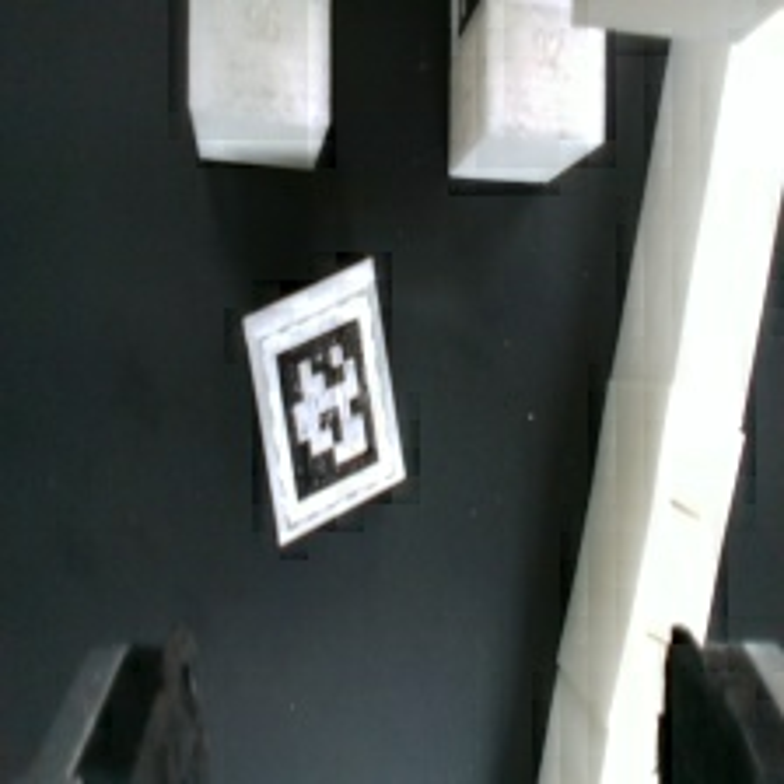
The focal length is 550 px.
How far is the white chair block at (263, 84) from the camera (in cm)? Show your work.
Actual size ≈ 3.0 cm
Opposite edges: (190, 84), (327, 84)
Size in the image = 327 - 190 = 137 px
Distance from the camera = focal length * actual size / size in the image = 550 * 3.0 / 137 = 12.0 cm
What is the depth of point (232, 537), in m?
0.15
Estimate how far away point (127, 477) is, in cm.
15.0
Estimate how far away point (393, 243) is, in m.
0.16
